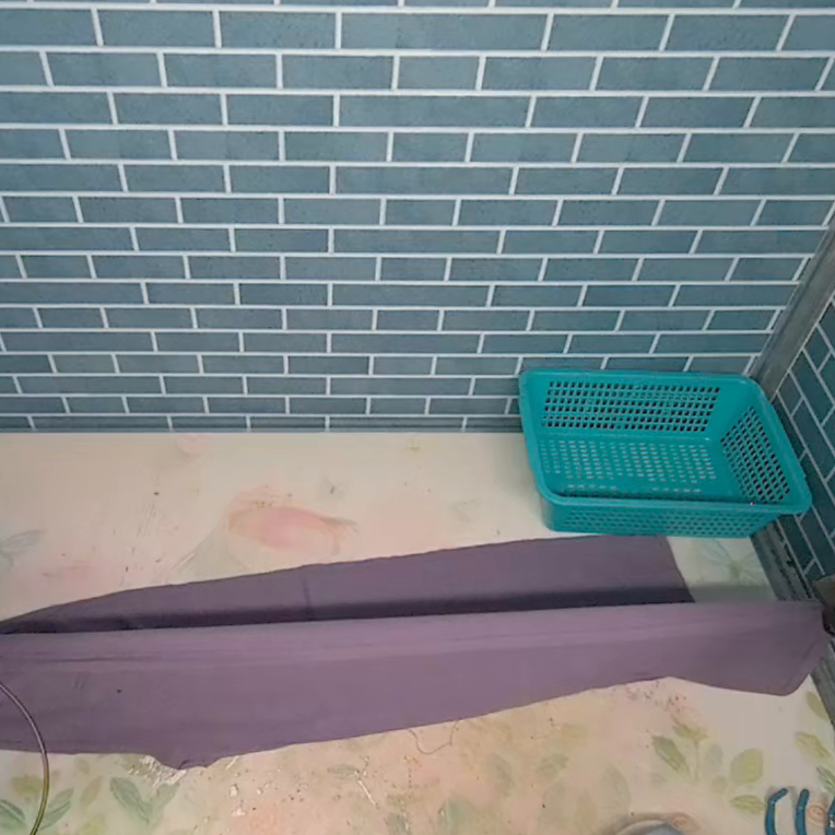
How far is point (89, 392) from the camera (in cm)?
121.0
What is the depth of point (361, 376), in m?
1.18
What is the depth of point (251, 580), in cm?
106.6
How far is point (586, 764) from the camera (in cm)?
92.2
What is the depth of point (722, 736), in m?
0.93
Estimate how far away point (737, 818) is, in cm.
87.7
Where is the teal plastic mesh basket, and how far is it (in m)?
(606, 453), 1.225 m
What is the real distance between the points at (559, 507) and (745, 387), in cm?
37.4
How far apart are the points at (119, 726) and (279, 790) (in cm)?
19.4
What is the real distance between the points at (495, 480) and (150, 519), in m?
0.51
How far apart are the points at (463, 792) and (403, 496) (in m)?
0.44
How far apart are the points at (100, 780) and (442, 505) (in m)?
0.58
